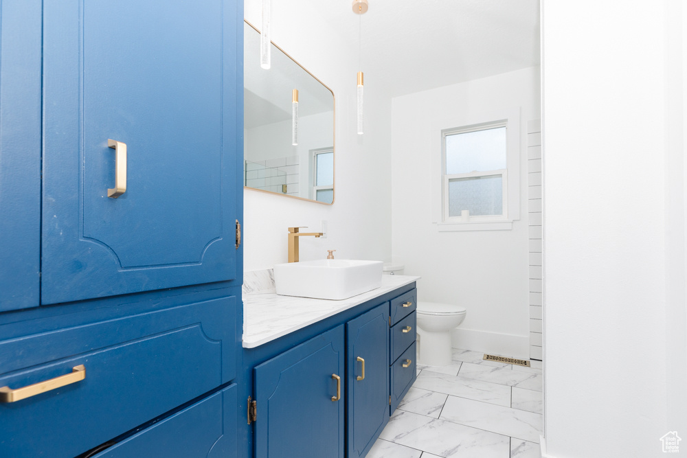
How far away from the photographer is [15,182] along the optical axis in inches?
19.2

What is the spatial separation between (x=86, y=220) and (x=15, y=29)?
0.94 feet

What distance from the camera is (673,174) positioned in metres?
1.19

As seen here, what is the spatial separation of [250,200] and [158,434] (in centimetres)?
114

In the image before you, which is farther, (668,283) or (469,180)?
(469,180)

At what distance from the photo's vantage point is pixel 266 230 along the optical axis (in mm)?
1774

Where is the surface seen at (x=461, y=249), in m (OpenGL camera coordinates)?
(1.09, -0.19, -3.13)

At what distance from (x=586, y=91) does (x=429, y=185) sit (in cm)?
190

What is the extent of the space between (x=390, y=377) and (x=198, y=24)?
1.70m

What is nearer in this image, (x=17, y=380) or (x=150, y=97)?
(x=17, y=380)

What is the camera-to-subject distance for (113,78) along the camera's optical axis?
0.60 metres

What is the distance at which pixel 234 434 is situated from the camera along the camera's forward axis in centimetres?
83

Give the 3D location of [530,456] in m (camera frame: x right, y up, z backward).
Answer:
(0.89, -1.09, -1.62)

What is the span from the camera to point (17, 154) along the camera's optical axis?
19.3 inches

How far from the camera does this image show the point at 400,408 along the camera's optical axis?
6.80 ft

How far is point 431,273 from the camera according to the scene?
128 inches

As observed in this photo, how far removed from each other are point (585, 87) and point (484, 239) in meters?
1.82

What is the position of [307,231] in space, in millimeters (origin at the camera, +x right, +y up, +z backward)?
(-225, -13, -2117)

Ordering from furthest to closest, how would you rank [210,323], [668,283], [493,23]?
1. [493,23]
2. [668,283]
3. [210,323]

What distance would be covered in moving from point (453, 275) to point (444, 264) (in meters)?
0.12

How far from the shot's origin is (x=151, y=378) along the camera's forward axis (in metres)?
0.66

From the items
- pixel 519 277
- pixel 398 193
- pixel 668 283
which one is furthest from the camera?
pixel 398 193

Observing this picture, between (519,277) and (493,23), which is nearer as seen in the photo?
(493,23)
